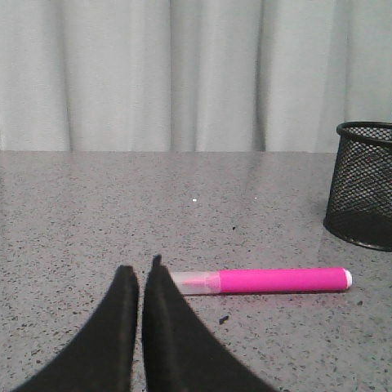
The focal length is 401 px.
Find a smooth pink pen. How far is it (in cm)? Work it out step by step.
Location: (265, 280)
Opposite edges: (260, 268), (262, 292)
Size in pixels = √((262 - 260)² + (292 - 268)²) = 24 px
Physical size ≈ 1.6 cm
Distance = focal length × physical size / size in pixels = 401 × 1.6 / 24 = 26.7 cm
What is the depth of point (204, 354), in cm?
7.1
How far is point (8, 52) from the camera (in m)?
0.560
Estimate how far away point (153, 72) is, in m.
0.584
